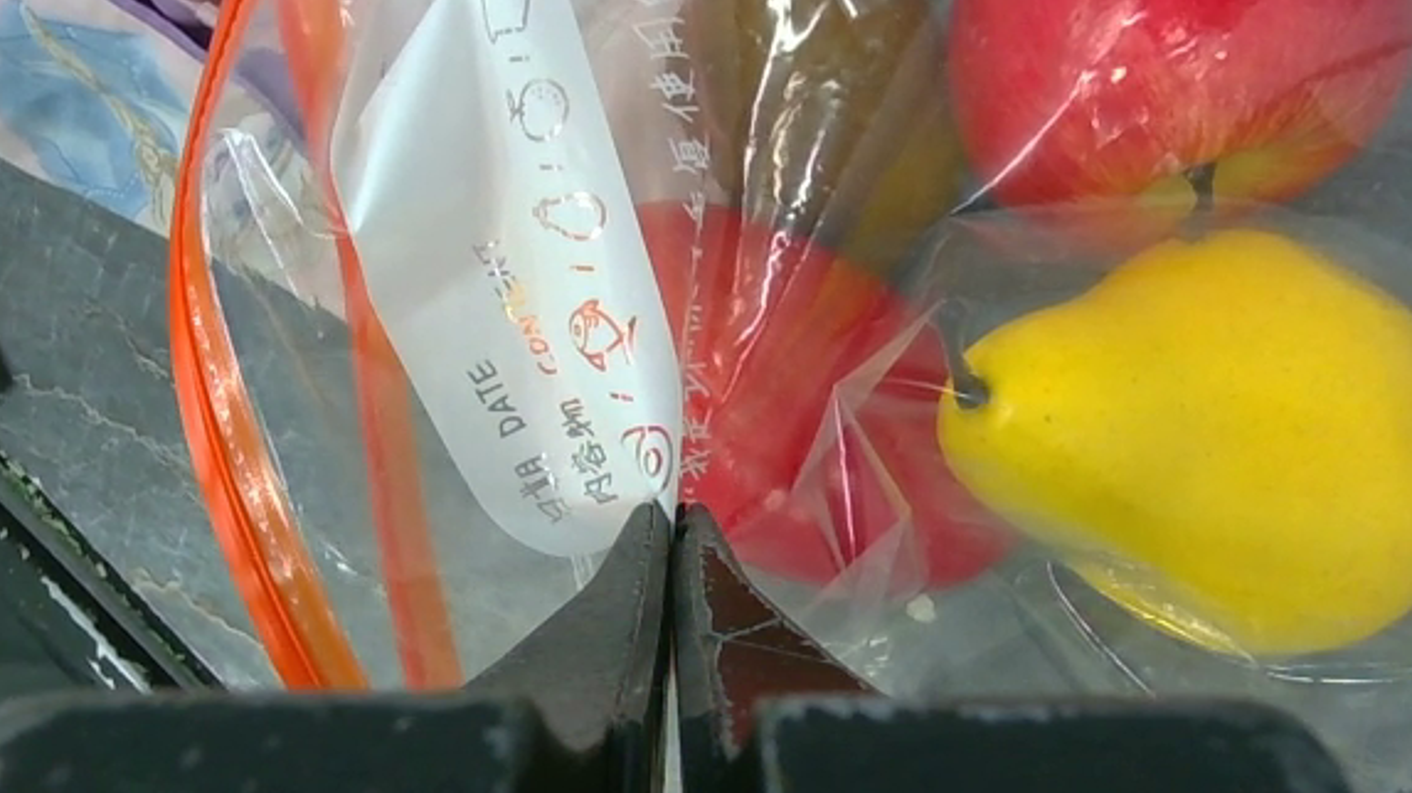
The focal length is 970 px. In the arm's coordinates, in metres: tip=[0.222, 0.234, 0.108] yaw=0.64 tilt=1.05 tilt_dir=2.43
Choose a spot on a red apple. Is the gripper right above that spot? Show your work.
Red apple: pixel (1184, 11)
Spot straight below the gripper: (737, 517)
Gap right in the picture ~ 0.080 m
Gap up in the picture ~ 0.082 m
Picture right, in the arm's axes = (cos(yaw), sin(yaw)) = (cos(0.64), sin(0.64)) = (0.802, 0.597)
Picture up, in the arm's axes = (-sin(yaw), cos(yaw)) = (-0.597, 0.802)
Move = gap right * picture right + gap up * picture up = 0.080 * (0.802, 0.597) + 0.082 * (-0.597, 0.802) = (0.015, 0.114) m
Goal = tip + move = (0.222, 0.234) + (0.015, 0.114) = (0.237, 0.348) m
Distance to move = sqrt(0.015**2 + 0.114**2) = 0.115 m
Lined up (within 0.02 m)? 0.115 >= 0.02, so no
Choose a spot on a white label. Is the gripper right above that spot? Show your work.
White label: pixel (489, 208)
Spot straight below the gripper: (737, 517)
Gap right in the picture ~ -0.019 m
Gap up in the picture ~ 0.044 m
Picture right, in the arm's axes = (cos(yaw), sin(yaw)) = (cos(0.64), sin(0.64)) = (0.802, 0.597)
Picture up, in the arm's axes = (-sin(yaw), cos(yaw)) = (-0.597, 0.802)
Move = gap right * picture right + gap up * picture up = -0.019 * (0.802, 0.597) + 0.044 * (-0.597, 0.802) = (-0.042, 0.024) m
Goal = tip + move = (0.222, 0.234) + (-0.042, 0.024) = (0.180, 0.258) m
Distance to move = sqrt((-0.042)**2 + 0.024**2) = 0.048 m
Lined up (within 0.02 m)? 0.048 >= 0.02, so no
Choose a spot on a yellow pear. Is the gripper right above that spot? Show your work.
Yellow pear: pixel (1228, 429)
Spot straight below the gripper: (737, 517)
Gap right in the picture ~ 0.081 m
Gap up in the picture ~ 0.013 m
Picture right, in the arm's axes = (cos(yaw), sin(yaw)) = (cos(0.64), sin(0.64)) = (0.802, 0.597)
Picture up, in the arm's axes = (-sin(yaw), cos(yaw)) = (-0.597, 0.802)
Move = gap right * picture right + gap up * picture up = 0.081 * (0.802, 0.597) + 0.013 * (-0.597, 0.802) = (0.057, 0.059) m
Goal = tip + move = (0.222, 0.234) + (0.057, 0.059) = (0.279, 0.293) m
Distance to move = sqrt(0.057**2 + 0.059**2) = 0.082 m
Lined up (within 0.02 m)? 0.082 >= 0.02, so no
